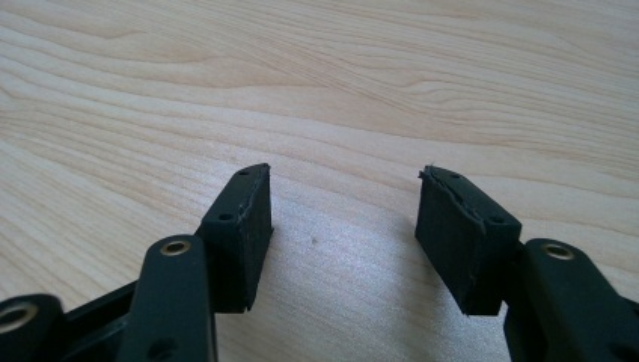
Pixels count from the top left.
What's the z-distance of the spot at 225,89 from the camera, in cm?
Approx. 14.9 cm.
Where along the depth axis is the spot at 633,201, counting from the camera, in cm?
Approx. 11.8 cm.
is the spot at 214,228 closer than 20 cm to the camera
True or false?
True.
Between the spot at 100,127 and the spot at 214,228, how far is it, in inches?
Approx. 3.9 in.
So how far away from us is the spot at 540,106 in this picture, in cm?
Approx. 14.6 cm.
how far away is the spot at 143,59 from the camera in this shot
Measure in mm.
Approx. 161 mm.
